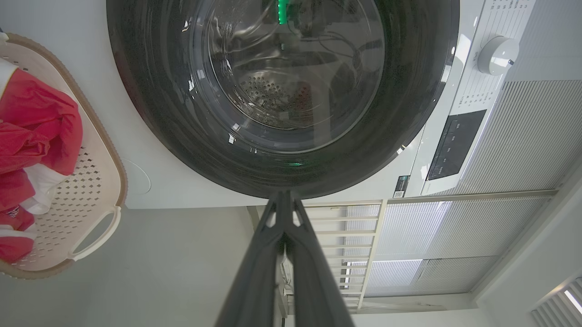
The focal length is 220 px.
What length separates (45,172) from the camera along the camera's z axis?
336 millimetres

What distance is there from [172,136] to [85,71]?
179mm

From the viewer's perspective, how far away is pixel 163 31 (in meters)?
0.30

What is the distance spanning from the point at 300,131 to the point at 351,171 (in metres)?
0.12

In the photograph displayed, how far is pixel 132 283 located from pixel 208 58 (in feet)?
1.94

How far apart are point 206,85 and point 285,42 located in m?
0.15

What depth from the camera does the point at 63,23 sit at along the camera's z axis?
12.34 inches

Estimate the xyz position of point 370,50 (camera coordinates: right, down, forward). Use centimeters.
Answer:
(12.2, -17.1, 34.0)

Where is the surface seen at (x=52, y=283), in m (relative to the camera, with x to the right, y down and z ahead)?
(-0.429, 0.221, 0.368)

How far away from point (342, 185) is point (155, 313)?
2.197ft

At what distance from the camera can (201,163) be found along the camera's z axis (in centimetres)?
41.1

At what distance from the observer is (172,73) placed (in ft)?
1.09

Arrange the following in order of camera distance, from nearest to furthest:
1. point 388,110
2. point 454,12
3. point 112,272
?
point 454,12
point 388,110
point 112,272

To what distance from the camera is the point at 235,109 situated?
412 millimetres

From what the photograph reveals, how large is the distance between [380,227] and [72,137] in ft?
6.70

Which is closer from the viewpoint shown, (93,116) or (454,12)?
(454,12)

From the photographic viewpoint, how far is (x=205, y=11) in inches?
12.53

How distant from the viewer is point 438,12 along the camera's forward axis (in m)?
0.26

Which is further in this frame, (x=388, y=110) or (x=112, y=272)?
(x=112, y=272)

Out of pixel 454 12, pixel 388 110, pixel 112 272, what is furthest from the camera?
pixel 112 272

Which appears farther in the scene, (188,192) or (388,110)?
(188,192)

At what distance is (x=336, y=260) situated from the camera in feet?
7.05

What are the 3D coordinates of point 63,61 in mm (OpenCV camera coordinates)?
(-382, -165, 346)
